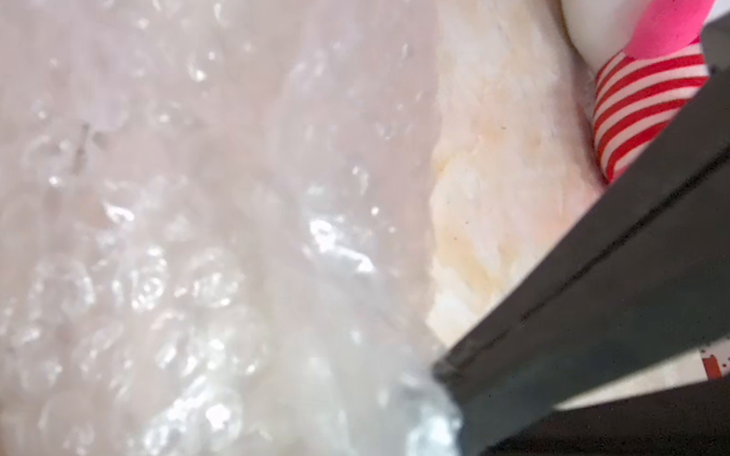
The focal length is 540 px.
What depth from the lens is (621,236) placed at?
0.095m

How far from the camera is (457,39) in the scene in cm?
29.7

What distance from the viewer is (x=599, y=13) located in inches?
14.65

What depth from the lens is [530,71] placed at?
36.3cm

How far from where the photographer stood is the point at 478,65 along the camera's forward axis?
0.309m

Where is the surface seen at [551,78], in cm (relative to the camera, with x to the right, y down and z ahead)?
(10.5, -8.0, 38.5)

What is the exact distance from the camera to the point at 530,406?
3.91 inches

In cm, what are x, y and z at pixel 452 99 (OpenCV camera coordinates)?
(3.5, -5.2, 27.4)

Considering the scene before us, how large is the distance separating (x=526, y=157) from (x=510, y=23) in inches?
3.15

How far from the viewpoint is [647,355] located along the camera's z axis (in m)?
0.088

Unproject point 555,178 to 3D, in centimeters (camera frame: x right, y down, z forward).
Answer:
(10.0, -2.2, 34.8)

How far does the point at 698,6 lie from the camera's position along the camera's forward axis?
339 mm

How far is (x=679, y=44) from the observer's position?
345mm
